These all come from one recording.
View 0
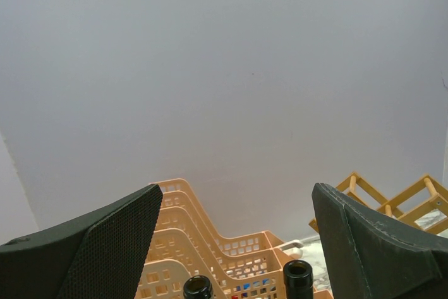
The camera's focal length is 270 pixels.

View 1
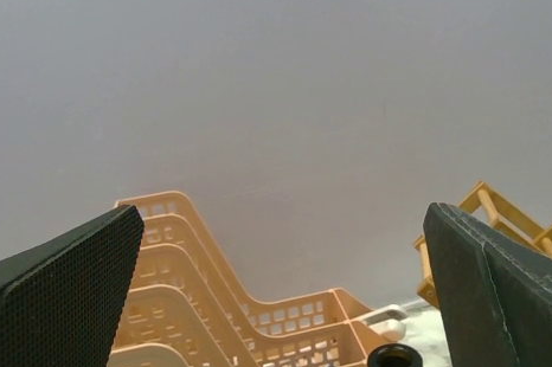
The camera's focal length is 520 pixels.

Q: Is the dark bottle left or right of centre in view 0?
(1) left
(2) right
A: 2
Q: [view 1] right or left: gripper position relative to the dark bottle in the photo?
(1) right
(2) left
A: 2
